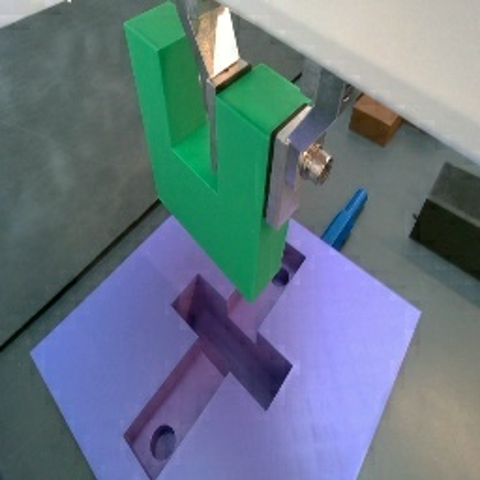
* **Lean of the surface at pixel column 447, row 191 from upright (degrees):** 39
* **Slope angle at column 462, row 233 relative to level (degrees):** 88
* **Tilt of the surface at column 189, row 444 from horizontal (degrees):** 0
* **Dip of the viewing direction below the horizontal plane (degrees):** 48
